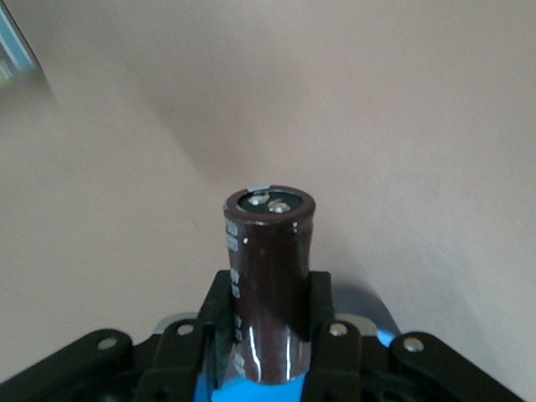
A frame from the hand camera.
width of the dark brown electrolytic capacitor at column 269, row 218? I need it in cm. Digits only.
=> 2.4
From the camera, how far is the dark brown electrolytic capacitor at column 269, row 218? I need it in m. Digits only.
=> 0.130
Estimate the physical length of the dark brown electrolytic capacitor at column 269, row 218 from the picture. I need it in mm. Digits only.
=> 66
